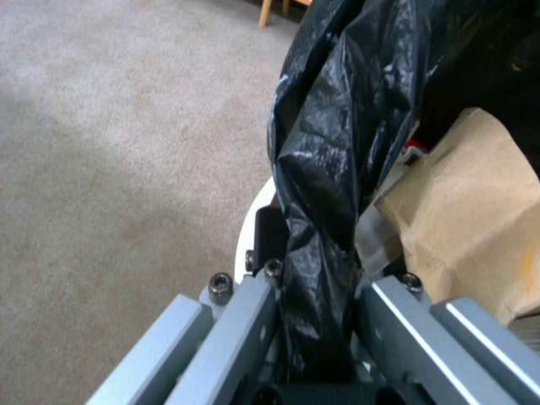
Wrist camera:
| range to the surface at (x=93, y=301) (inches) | 21 |
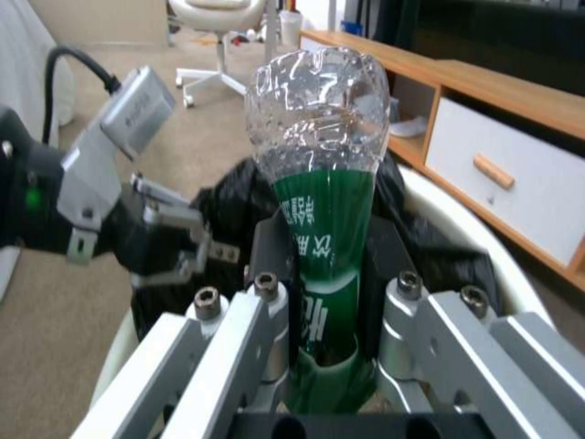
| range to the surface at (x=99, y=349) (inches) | 25 |
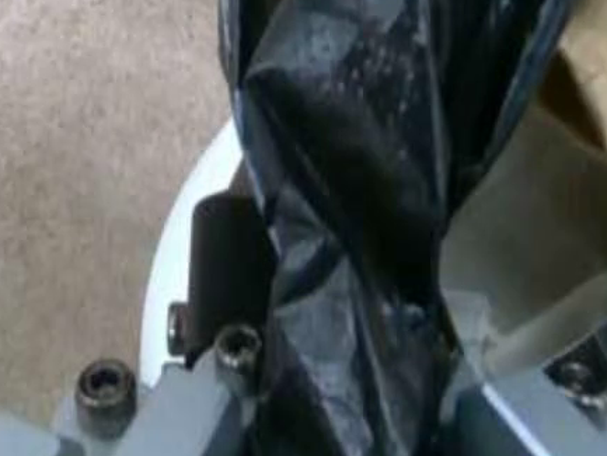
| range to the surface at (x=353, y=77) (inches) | 4 |
